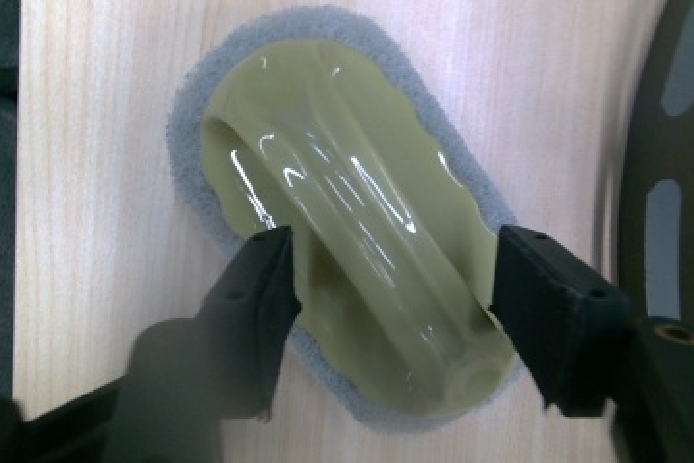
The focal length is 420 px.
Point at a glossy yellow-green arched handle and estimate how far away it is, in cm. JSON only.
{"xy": [322, 159], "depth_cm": 9.8}
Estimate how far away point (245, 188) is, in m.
0.114
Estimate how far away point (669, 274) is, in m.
0.132
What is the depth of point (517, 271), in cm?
8.8
